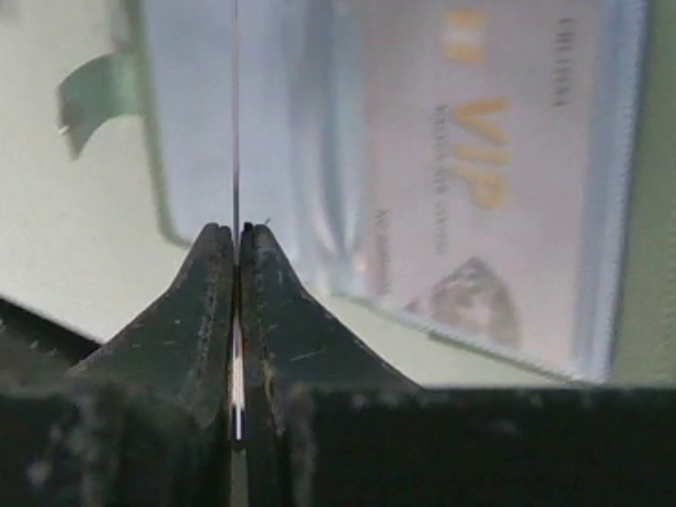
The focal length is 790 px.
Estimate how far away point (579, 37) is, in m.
0.16
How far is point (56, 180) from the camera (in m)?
0.31
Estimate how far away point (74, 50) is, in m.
0.27
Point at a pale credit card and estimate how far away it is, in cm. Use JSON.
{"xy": [485, 54], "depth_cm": 17.1}
